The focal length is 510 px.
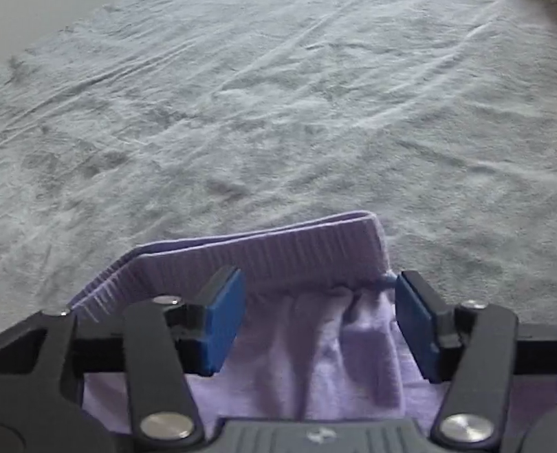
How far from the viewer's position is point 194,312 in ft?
0.338

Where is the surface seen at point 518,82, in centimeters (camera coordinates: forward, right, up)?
(29.0, 15.2, 8.8)

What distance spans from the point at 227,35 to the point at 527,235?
409 mm

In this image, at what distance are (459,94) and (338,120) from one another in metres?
0.078

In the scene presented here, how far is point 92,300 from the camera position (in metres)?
0.193

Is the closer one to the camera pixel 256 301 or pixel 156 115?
pixel 256 301

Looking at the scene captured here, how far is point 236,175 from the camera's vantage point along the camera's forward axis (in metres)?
0.297

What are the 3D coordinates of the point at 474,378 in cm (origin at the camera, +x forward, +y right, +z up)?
(7.0, 2.8, -2.3)

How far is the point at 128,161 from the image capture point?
1.172ft

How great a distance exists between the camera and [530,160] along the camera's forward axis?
233 mm

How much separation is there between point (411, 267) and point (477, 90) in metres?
0.151

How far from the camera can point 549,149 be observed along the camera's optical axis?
0.236 meters

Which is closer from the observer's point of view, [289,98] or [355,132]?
[355,132]

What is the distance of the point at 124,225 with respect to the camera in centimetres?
29.1

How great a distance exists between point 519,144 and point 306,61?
0.687 ft

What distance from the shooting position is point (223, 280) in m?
0.123

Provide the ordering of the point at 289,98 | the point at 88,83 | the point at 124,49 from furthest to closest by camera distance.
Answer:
the point at 124,49
the point at 88,83
the point at 289,98

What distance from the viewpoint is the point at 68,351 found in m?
0.080

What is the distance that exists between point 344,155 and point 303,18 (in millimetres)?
280

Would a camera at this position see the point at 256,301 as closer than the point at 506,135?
Yes

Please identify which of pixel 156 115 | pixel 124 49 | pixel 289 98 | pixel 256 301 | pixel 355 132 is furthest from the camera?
pixel 124 49

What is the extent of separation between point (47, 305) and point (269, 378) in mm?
153

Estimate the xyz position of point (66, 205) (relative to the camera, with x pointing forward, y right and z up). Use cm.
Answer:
(33.8, -14.9, 1.1)
